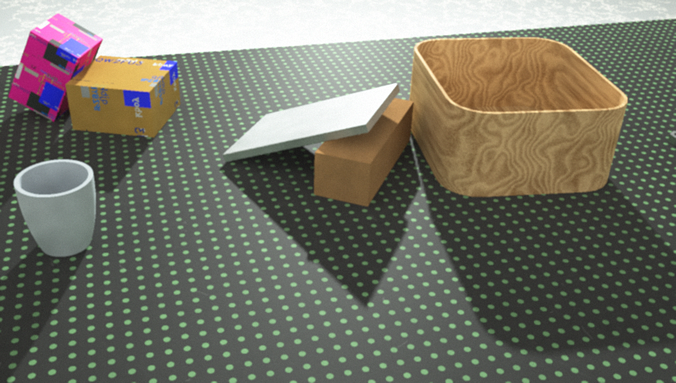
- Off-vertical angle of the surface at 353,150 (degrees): 90
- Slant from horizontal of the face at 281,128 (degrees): 23
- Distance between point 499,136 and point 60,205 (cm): 33.9
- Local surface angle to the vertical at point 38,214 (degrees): 4
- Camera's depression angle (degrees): 31
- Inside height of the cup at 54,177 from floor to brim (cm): 5.3
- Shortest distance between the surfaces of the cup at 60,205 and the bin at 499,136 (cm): 28.3
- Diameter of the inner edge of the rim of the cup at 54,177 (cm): 4.7
